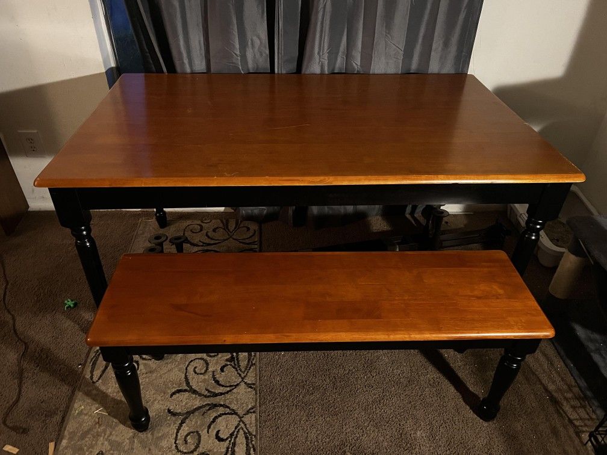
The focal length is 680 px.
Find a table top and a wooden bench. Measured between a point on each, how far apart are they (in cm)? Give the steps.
Table top: pixel (302, 133), depth ≈ 201.9 cm
Wooden bench: pixel (316, 309), depth ≈ 187.1 cm
Difference across the image ≈ 50.4 cm
Depth difference = 201.9 - 187.1 = 14.8 cm
Distance = √(difference across the image² + depth difference²) = √(50.4² + 14.8²) = 52.5 cm
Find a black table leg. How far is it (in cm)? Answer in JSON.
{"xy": [81, 238], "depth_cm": 194.9}
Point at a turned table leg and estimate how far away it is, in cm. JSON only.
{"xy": [128, 385], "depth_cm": 193.1}
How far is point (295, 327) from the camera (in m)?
1.817
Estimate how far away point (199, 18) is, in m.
2.375
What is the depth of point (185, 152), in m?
1.910
